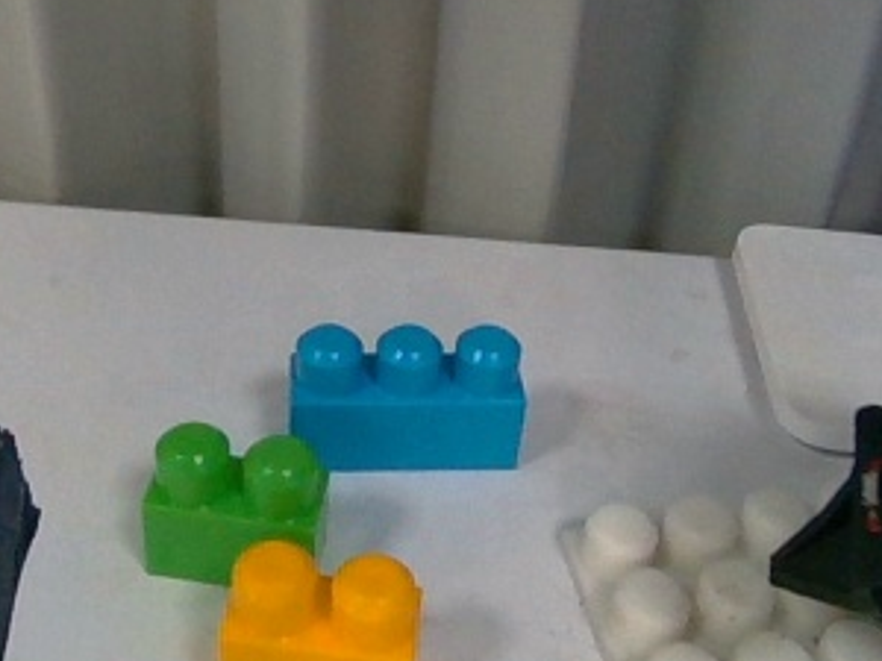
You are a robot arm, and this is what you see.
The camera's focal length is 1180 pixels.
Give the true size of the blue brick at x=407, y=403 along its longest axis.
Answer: 9.5 cm
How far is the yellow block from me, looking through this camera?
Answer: 37.5 cm
